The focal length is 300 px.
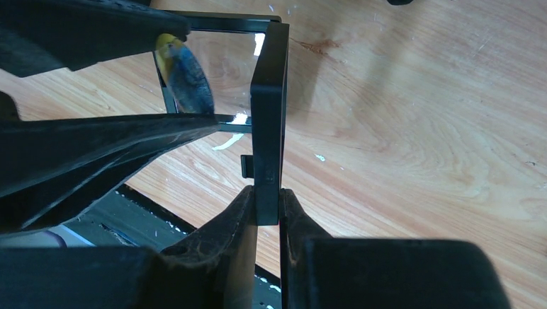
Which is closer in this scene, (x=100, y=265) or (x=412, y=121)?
(x=100, y=265)

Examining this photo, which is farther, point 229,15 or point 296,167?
point 296,167

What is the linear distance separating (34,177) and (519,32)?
189 mm

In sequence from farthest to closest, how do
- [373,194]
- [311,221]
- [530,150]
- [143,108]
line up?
[143,108]
[373,194]
[530,150]
[311,221]

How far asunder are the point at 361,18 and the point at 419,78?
4.3 cm

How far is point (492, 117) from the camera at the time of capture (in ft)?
0.494

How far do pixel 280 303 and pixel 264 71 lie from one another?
26.4 centimetres

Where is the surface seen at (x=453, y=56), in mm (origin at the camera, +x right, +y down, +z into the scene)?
(88, -48, 146)

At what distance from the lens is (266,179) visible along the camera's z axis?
117mm

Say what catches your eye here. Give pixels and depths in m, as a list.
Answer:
- brooch (184, 73): 0.123 m

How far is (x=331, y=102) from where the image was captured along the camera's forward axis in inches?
7.14

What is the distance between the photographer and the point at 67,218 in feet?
0.415

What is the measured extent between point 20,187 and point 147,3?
0.510ft

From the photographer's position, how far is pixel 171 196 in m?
0.288

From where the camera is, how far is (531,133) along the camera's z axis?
0.147 m

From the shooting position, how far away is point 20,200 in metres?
0.107

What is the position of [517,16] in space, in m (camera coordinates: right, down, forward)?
(0.107, -0.060, 0.129)

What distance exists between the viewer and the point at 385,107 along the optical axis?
0.170 m
